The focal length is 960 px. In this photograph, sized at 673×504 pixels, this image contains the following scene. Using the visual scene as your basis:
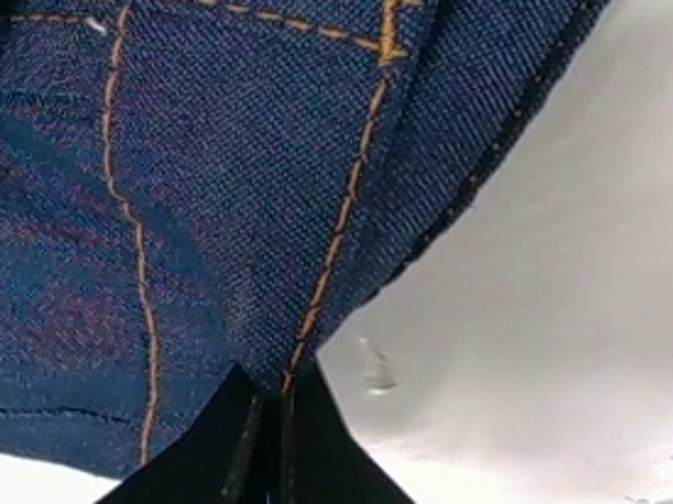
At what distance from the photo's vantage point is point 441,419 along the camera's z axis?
0.187m

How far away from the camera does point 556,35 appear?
0.132 metres

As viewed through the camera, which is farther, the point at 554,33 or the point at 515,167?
the point at 515,167

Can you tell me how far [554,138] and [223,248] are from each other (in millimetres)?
54

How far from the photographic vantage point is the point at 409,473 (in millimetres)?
197

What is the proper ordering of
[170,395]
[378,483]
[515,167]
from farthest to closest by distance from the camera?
[170,395] → [515,167] → [378,483]

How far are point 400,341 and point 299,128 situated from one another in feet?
0.179

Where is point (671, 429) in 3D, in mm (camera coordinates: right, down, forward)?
(64, 34, 182)

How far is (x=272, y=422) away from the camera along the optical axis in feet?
0.378

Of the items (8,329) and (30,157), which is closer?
(30,157)

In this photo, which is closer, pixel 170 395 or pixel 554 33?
pixel 554 33

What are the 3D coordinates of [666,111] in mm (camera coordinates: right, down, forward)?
(50, -21, 145)

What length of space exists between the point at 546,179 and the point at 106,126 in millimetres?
70

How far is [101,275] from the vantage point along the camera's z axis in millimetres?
165

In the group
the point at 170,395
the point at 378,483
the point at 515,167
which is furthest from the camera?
the point at 170,395

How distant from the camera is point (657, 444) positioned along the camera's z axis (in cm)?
18.5

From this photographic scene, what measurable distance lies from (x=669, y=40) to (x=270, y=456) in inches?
3.33

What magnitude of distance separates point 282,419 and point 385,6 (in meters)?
0.057

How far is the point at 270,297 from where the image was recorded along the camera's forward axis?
0.144 metres

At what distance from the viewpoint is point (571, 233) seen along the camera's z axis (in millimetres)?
159

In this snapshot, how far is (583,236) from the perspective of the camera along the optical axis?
160 millimetres

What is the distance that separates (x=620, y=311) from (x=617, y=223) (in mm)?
18

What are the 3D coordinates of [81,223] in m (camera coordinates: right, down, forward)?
(-0.043, -0.005, 0.160)
